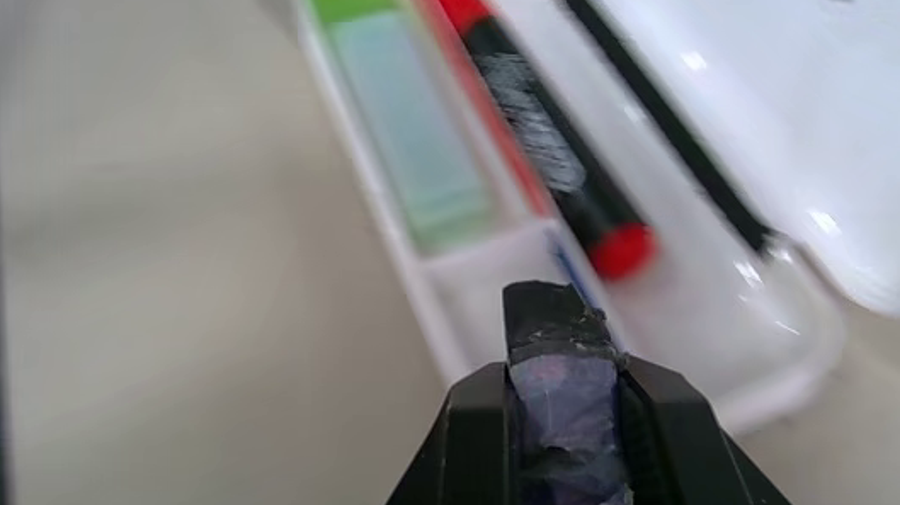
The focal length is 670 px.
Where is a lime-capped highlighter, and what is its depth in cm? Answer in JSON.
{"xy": [366, 24], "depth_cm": 20.3}
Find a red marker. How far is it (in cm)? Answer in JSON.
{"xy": [608, 226], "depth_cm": 16.5}
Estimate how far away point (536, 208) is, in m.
0.172
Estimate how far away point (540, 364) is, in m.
0.086
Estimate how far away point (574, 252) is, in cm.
16.7
